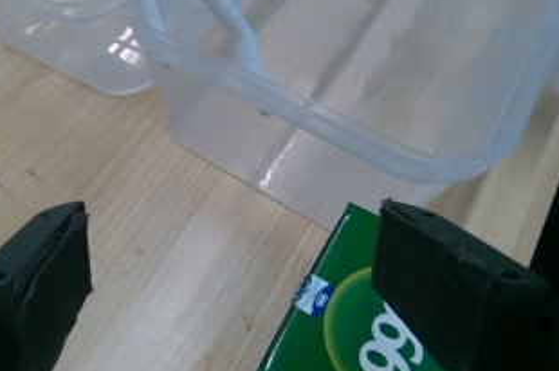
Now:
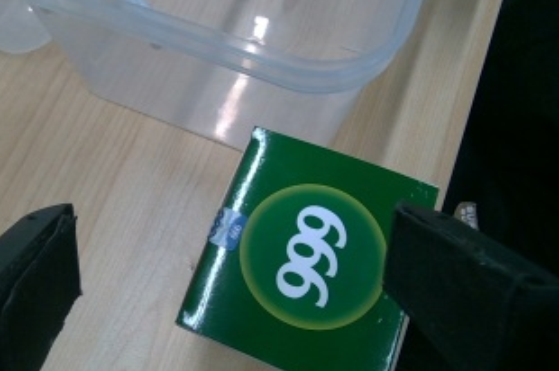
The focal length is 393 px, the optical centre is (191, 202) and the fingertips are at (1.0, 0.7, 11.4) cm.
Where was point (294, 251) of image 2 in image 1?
[379, 331]
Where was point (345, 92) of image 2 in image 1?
[435, 185]
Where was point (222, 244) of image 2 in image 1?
[307, 309]
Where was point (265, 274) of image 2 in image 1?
[348, 348]
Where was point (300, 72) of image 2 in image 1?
[395, 158]
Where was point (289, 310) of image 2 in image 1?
out of view
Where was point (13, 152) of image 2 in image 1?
[92, 182]
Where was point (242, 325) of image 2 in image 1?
out of view
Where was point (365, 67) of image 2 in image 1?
[459, 167]
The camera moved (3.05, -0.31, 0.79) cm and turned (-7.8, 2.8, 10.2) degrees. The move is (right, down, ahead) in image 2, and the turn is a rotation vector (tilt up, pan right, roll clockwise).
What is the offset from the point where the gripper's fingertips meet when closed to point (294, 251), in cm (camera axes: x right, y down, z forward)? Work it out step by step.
Same point in image 1: (379, 331)
Lens distortion: small
With the camera's turn undone = (379, 331) rotated by (7.8, -2.8, -10.2) degrees = (365, 241)
Shift in x = 365 - 294 = 71 px
Pixels from centre = 365 - 191 = 174 px
Depth = (focal length * move right - pixels from centre * move ahead) / shift = (393 * 3.05 - 174 * 0.79) / 71 = (1198.65 - 137.46) / 71 = 1061.19 / 71 = 14.9 cm
Right of the camera = (x - centre x) * depth / focal length = (294 - 191) * 14.9 / 393 = 3.9 cm
Down from the camera = (y - centre y) * depth / focal length = (251 - 202) * 14.9 / 393 = 1.9 cm
Offset = (right, down, depth) - fingertips = (3.9, 1.9, 14.9) - (1.0, 0.7, 11.4) = (2.9, 1.2, 3.5) cm
Between the fingers? no
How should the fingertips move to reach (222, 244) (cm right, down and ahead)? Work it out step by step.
Same point in image 1: (307, 309)
Lens distortion: small
With the camera's turn undone = (307, 309) rotated by (7.8, -2.8, -10.2) degrees = (296, 233)
Shift in x = 296 - 222 = 74 px
Pixels from centre = 296 - 191 = 105 px
Depth = (focal length * move right - pixels from centre * move ahead) / shift = (393 * 3.05 - 105 * 0.79) / 74 = (1198.65 - 82.95) / 74 = 1115.7 / 74 = 15.1 cm
Right of the camera = (x - centre x) * depth / focal length = (222 - 191) * 15.1 / 393 = 1.2 cm
Down from the camera = (y - centre y) * depth / focal length = (244 - 202) * 15.1 / 393 = 1.6 cm
Offset = (right, down, depth) - fingertips = (1.2, 1.6, 15.1) - (1.0, 0.7, 11.4) = (0.2, 0.9, 3.7) cm
Between the fingers? no
